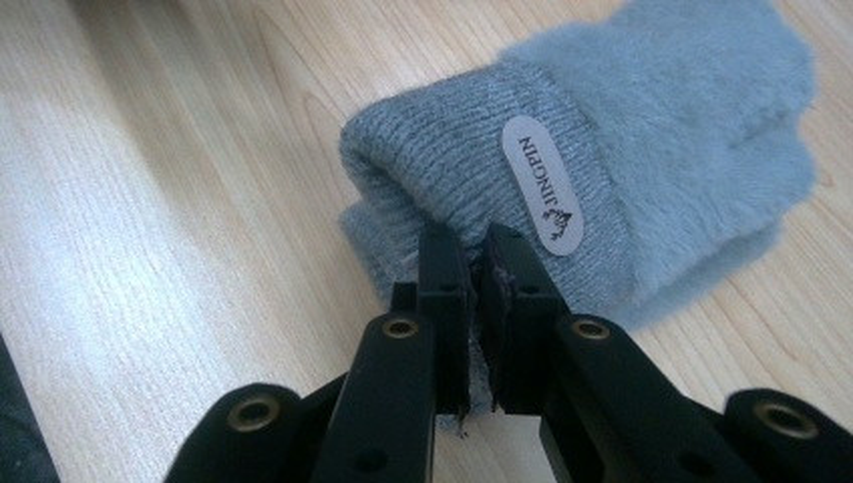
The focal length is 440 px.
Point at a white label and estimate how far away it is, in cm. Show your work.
Location: (544, 184)
Opposite edges: (517, 118), (572, 252)
Size in pixels = √((572 − 517)² + (252 − 118)²) = 145 px
True size ≈ 3.7 cm
Depth = focal length × true size ÷ size in pixels = 440 × 3.7 ÷ 145 = 11.2 cm
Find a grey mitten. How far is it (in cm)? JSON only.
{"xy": [604, 172], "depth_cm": 11.9}
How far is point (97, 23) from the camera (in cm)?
17.2
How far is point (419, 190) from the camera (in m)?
0.100
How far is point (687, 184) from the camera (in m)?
0.135
